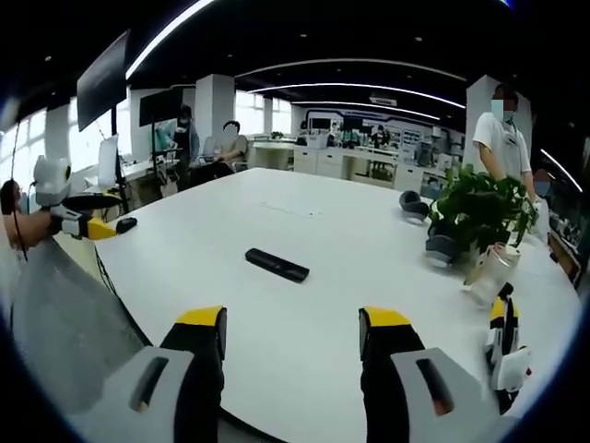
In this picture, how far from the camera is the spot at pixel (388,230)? 0.576 m
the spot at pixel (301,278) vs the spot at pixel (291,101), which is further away The spot at pixel (291,101)
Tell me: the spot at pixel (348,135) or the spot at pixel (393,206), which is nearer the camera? The spot at pixel (393,206)
